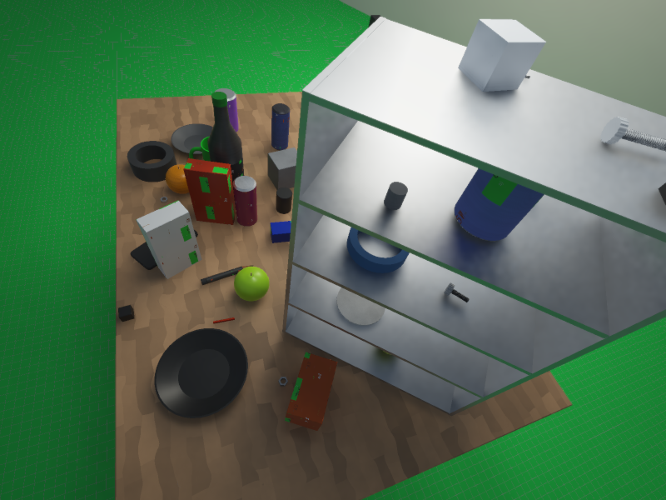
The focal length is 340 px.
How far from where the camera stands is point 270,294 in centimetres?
79.0

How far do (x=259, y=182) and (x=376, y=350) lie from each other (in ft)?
1.881

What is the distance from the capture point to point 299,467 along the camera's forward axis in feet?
1.975

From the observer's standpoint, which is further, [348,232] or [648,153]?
[348,232]

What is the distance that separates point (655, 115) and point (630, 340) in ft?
5.599

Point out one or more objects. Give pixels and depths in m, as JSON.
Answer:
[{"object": "cylinder", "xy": [284, 200], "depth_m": 0.896}, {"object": "box", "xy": [282, 167], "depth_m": 0.926}, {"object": "block", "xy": [499, 54], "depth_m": 0.329}, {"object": "coaster", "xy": [358, 308], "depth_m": 0.638}]

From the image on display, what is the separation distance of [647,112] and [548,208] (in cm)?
14.3

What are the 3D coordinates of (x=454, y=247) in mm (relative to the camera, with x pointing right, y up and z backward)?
(143, 3, -406)

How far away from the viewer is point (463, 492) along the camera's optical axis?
114.9 cm

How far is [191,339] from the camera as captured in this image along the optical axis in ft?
2.255

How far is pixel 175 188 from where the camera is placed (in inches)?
34.86

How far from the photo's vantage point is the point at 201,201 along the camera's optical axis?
2.698 ft

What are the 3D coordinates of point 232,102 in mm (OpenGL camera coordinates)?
(-298, 439, -1019)

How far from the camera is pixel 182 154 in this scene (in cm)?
101.6

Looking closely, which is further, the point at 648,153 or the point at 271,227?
the point at 271,227

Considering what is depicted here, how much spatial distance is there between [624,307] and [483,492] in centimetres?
111.6

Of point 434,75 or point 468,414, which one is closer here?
point 434,75

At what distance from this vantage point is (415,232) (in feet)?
1.344
